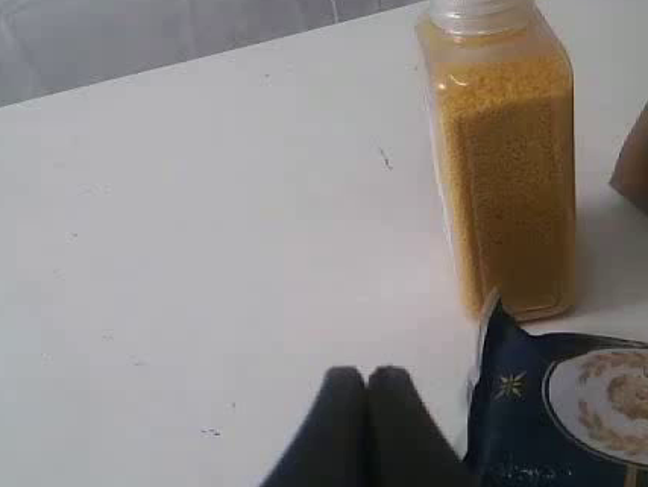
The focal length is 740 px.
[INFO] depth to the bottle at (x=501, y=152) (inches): 11.3
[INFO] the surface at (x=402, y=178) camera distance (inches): 18.6
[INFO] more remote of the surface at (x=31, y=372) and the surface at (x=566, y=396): surface at (x=31, y=372)
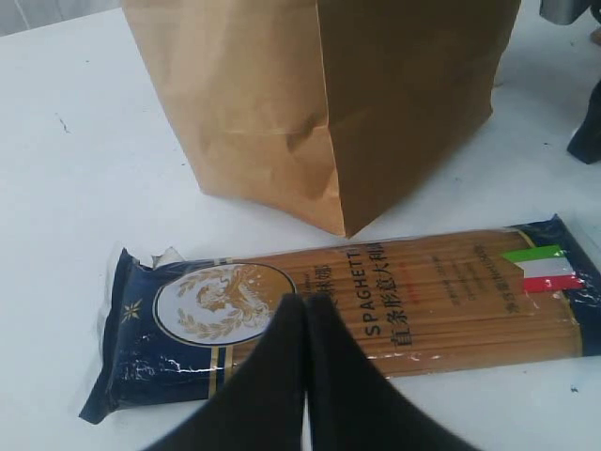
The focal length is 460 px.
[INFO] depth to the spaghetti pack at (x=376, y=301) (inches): 9.9
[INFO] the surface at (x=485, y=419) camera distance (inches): 8.9
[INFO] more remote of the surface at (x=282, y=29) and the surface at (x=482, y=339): surface at (x=482, y=339)
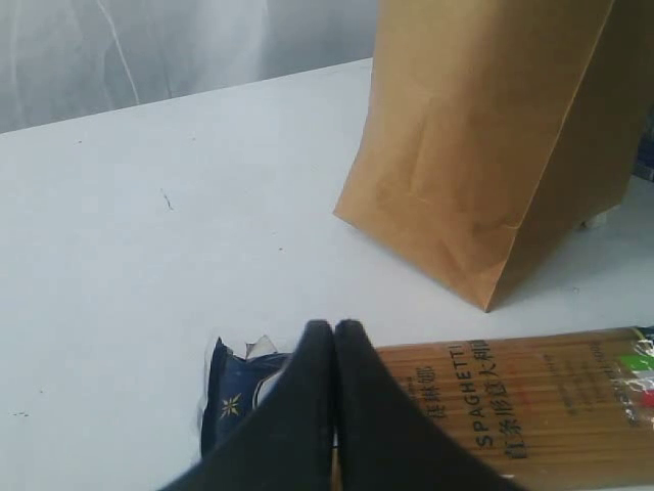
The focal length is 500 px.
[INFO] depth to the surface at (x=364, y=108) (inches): 25.1
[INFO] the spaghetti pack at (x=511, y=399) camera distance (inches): 10.3
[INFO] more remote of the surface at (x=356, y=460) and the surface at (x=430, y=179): surface at (x=430, y=179)
